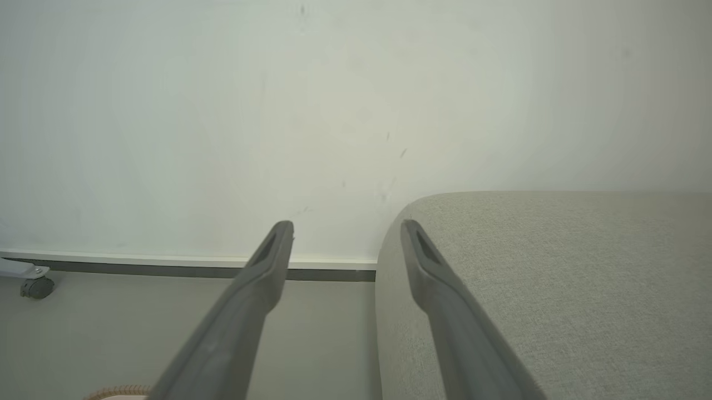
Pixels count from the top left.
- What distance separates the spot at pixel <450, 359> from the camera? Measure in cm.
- 6.6 centimeters or so.
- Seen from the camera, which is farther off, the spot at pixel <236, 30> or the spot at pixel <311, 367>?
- It's the spot at pixel <311, 367>.
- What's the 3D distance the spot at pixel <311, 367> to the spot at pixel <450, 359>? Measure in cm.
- 54.2 centimeters or so.
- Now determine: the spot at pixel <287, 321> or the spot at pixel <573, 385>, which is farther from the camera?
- That would be the spot at pixel <287, 321>.
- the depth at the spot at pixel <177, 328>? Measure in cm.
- 59.9 centimeters.
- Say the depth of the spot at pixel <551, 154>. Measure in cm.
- I'd say 52.5 centimeters.
